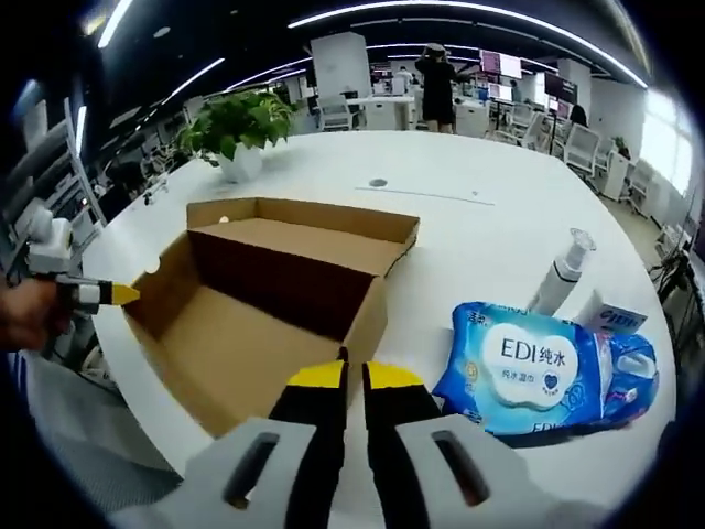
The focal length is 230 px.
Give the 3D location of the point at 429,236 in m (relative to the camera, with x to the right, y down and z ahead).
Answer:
(0.114, -0.037, 0.338)

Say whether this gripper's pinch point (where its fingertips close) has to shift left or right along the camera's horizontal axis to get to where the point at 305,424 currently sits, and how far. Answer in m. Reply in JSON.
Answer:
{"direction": "left", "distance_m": 0.026}

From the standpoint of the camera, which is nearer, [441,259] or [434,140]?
[441,259]

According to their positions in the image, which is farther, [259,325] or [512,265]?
[512,265]

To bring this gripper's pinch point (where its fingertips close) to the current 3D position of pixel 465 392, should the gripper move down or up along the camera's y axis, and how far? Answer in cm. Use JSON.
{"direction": "down", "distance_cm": 4.2}

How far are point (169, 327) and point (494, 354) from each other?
399mm

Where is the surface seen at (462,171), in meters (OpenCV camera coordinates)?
(0.275, -0.226, 0.512)

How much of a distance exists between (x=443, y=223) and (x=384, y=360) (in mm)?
249

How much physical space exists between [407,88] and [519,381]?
5.668 m

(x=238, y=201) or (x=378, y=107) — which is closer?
(x=238, y=201)

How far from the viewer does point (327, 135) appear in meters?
0.965

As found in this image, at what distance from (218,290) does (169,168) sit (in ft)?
20.699

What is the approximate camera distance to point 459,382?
142 millimetres

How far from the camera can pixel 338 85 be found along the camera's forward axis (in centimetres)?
422.0

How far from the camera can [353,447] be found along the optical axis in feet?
0.485

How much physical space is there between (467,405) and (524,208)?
0.415 meters

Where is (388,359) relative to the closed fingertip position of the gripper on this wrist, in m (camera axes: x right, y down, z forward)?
(0.022, 0.041, 0.081)

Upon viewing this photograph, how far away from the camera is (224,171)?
64.3cm

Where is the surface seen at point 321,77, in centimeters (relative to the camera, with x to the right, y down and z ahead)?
(-75.7, -426.8, 414.0)

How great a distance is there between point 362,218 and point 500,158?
1.973 ft

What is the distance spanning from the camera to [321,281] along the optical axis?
0.684ft

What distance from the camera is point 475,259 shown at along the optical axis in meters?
0.291

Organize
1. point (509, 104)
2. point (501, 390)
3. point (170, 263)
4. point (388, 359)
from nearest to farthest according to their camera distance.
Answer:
point (501, 390) → point (388, 359) → point (170, 263) → point (509, 104)

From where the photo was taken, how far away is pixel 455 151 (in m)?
0.636

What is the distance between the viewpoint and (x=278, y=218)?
0.389m

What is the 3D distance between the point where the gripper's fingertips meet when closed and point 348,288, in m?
0.077

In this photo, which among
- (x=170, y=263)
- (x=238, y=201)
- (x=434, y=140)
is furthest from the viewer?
(x=434, y=140)
